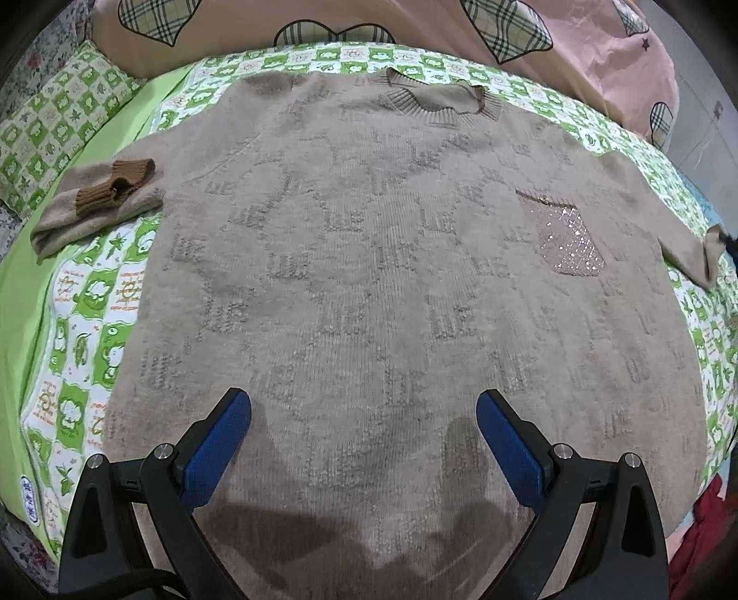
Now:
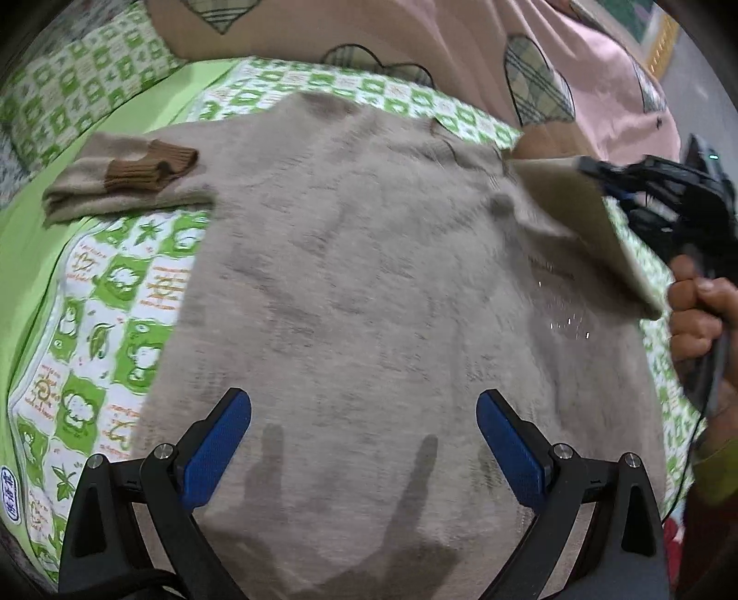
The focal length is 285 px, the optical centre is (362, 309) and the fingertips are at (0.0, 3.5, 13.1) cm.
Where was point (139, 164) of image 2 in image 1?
[100, 187]
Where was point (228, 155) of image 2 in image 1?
[184, 156]
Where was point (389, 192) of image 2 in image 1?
[340, 151]
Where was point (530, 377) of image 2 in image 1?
[519, 328]
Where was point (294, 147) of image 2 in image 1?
[241, 130]
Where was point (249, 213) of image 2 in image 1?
[191, 204]
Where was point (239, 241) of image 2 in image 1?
[178, 232]
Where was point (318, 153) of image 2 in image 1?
[265, 130]
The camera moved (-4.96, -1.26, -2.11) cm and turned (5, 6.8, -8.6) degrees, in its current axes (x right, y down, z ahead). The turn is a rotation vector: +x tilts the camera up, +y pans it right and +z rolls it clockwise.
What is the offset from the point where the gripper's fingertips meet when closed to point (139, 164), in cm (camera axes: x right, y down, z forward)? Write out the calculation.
In image 1: (100, 187)
Lens distortion: too large to triangulate
Estimated depth ≈ 15.6 cm
Right of the camera ≈ -18.3 cm
Down from the camera ≈ -11.9 cm
From the fingertips = (right, down, depth) − fingertips = (-18.3, -11.9, 15.6) − (0.0, 3.5, 13.1) = (-18.3, -15.4, 2.5) cm
If I closed now, would that point be between the fingertips? no
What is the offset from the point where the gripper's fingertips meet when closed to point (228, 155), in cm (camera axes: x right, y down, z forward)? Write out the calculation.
In image 1: (184, 156)
Lens distortion: too large to triangulate
Estimated depth ≈ 22.4 cm
Right of the camera ≈ -13.1 cm
Down from the camera ≈ -14.9 cm
From the fingertips = (right, down, depth) − fingertips = (-13.1, -14.9, 22.4) − (0.0, 3.5, 13.1) = (-13.1, -18.4, 9.3) cm
If I closed now, would that point be between the fingertips? no
